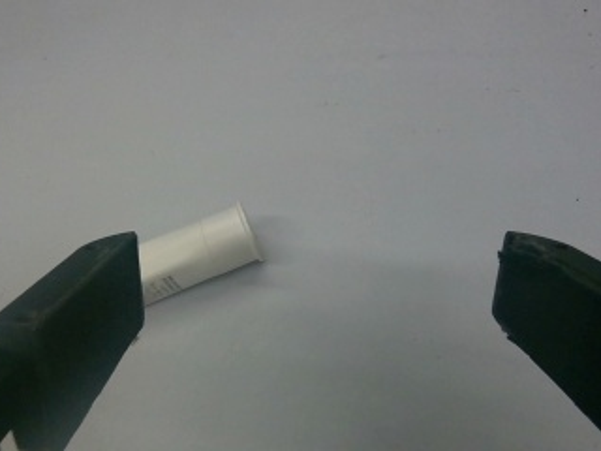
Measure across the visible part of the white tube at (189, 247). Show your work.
Physical size ≈ 2.3 cm
Edge pixels: (182, 228), (203, 280)
Apparent size = √((203 − 182)² + (280 − 228)²) = 56 px
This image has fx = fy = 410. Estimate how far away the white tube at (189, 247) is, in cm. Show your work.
Depth = focal length × physical size / apparent size = 410 × 2.3 / 56 = 16.8 cm
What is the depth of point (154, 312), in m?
0.17
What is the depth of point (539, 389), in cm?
13.4
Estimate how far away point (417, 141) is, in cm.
20.5
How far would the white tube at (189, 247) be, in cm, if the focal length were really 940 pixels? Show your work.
Depth = focal length × physical size / apparent size = 940 × 2.3 / 56 = 38.6 cm
